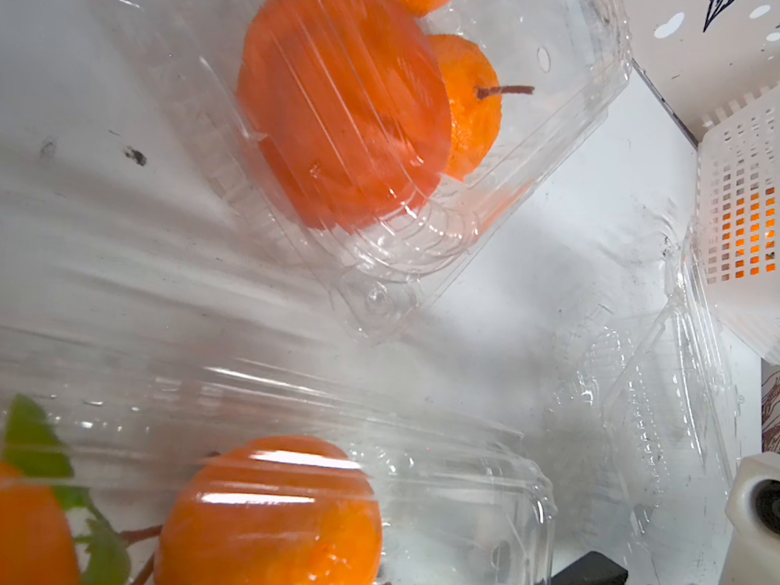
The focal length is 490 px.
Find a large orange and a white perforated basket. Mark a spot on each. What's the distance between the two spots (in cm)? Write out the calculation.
Large orange: pixel (342, 92), depth: about 14.8 cm
White perforated basket: pixel (776, 197), depth: about 46.0 cm
Offset in the image plane: about 35.6 cm
Depth offset = 46.0 - 14.8 = 31.2 cm
Total distance = sqrt(offset in the image plane^2 + depth offset^2) = sqrt(35.6^2 + 31.2^2) = 47.3 cm
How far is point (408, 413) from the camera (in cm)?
24.1
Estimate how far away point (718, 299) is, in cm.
49.8
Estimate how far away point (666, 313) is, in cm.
47.0
